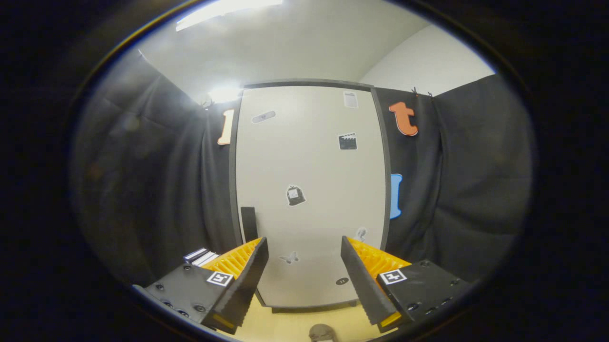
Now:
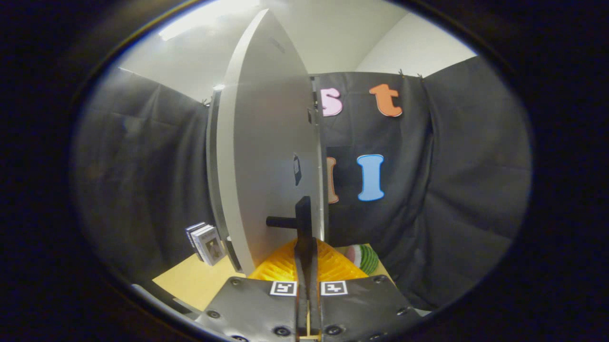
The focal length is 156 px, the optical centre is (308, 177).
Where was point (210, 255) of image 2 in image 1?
hidden
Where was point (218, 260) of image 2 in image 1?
hidden
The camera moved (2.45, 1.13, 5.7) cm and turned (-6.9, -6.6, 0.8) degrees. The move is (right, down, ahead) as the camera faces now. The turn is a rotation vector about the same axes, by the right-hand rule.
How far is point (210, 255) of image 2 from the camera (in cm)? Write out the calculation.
Same point in image 1: hidden, so can't triangulate
Depth: about 18.1 cm
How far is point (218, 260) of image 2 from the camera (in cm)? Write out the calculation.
Same point in image 1: hidden, so can't triangulate
Depth: about 19.5 cm
